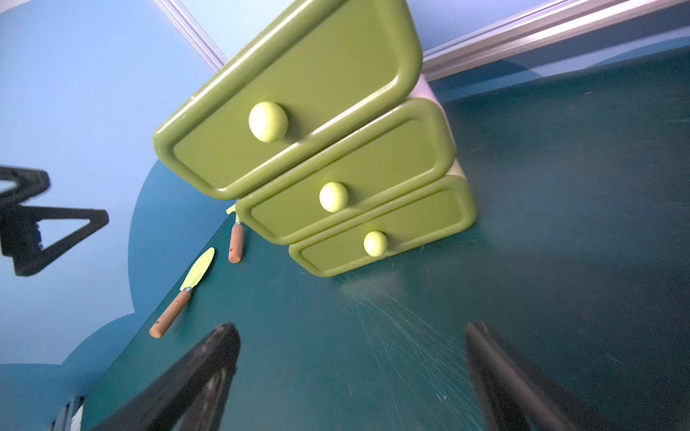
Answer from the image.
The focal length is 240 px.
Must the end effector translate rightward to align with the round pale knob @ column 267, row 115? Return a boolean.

False

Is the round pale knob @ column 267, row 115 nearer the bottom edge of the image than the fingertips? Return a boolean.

False.

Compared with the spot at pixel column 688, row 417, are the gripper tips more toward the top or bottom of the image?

Top.

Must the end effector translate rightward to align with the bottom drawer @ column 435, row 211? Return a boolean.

True

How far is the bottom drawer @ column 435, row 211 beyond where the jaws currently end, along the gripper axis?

Approx. 13.5cm.

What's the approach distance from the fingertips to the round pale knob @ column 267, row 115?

Approx. 9.1cm.

